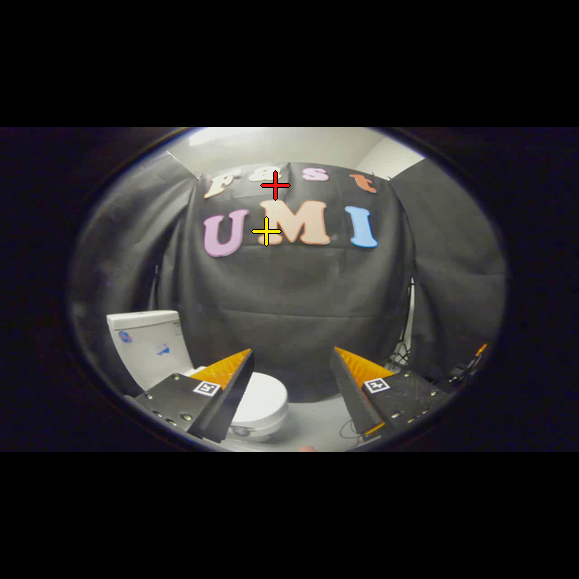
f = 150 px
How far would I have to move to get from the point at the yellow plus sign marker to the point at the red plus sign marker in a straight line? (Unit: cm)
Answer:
38.1
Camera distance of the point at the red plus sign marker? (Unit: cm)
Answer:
61.7
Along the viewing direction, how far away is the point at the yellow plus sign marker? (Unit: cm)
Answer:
63.7
